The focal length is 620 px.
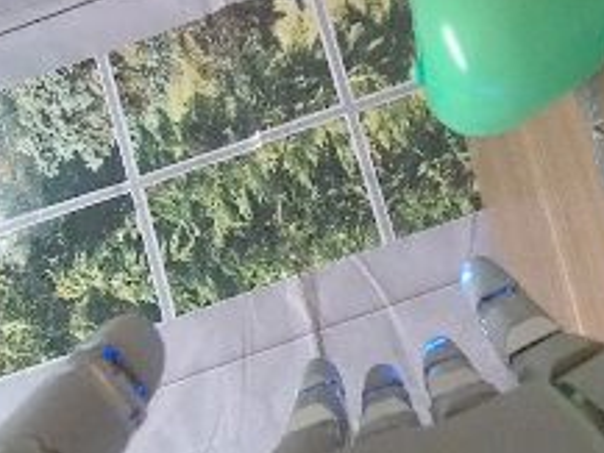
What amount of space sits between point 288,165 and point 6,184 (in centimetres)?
24.7

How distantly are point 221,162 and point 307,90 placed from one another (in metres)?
0.095

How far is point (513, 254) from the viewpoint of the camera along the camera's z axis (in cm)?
44.9

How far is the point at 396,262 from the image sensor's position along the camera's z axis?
0.522 metres

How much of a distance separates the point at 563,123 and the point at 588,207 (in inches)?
1.54

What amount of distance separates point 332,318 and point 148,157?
0.207 metres

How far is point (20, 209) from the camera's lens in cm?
56.9

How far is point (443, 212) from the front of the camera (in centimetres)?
52.4

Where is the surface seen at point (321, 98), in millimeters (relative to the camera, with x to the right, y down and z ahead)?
(20, -100, 554)

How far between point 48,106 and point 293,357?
299mm

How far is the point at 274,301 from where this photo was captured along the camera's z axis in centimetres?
52.8

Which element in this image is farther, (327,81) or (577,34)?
(327,81)

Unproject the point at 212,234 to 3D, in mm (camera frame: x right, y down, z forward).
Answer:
(-73, 9, 545)

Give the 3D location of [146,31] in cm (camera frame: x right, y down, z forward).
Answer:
(-13.5, -15.6, 58.4)

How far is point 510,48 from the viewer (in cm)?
21.0

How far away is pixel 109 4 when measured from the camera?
23.34 inches

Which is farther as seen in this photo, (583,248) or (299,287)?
(299,287)

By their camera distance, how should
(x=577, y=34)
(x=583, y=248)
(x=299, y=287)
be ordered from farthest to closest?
(x=299, y=287) → (x=583, y=248) → (x=577, y=34)

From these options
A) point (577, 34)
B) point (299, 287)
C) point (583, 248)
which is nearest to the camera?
point (577, 34)

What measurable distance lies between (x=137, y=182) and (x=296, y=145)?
0.463 ft

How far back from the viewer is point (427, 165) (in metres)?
0.532

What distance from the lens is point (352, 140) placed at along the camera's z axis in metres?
0.544
